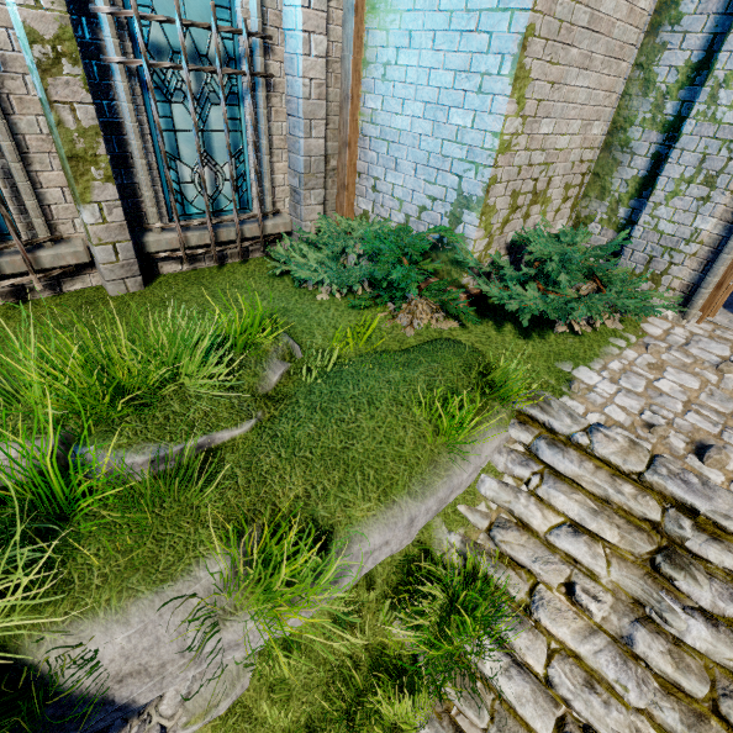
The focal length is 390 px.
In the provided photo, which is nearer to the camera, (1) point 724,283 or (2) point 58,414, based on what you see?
(2) point 58,414

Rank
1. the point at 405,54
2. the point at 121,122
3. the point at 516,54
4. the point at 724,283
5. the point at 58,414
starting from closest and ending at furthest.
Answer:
the point at 58,414 → the point at 516,54 → the point at 121,122 → the point at 405,54 → the point at 724,283

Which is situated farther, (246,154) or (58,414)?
(246,154)

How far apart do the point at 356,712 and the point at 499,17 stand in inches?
294

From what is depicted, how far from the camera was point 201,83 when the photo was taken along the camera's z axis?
5270 millimetres

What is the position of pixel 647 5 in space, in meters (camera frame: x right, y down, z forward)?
(3.95, -5.06, 5.50)

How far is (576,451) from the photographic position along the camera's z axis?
459cm

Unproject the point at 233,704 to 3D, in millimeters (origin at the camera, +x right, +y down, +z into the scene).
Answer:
(-1311, 3351, 3915)

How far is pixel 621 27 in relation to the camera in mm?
5366

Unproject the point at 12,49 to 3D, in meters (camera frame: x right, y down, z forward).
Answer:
(-3.52, -3.16, 4.09)

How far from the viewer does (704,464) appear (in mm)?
4253

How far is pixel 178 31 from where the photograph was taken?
4587 millimetres

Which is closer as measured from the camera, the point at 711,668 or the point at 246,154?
the point at 711,668

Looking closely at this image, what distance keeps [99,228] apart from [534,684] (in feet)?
22.5

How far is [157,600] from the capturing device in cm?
263

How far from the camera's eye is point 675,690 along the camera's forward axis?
11.2 ft

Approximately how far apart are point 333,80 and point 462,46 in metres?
2.24

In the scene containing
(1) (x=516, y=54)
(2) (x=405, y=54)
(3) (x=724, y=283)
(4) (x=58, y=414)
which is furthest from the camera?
(3) (x=724, y=283)

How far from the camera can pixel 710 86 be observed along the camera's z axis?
5247 mm

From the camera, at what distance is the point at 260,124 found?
19.1ft

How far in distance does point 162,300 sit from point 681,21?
26.6 ft

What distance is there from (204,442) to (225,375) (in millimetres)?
809

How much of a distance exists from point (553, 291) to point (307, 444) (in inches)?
159
